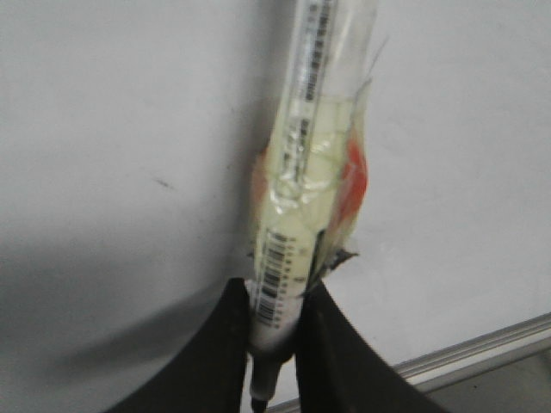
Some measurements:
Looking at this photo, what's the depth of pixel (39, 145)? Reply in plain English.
The depth is 9.8 cm.
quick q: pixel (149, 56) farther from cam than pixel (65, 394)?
no
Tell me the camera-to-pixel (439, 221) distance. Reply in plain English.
Close to 14.7 cm.
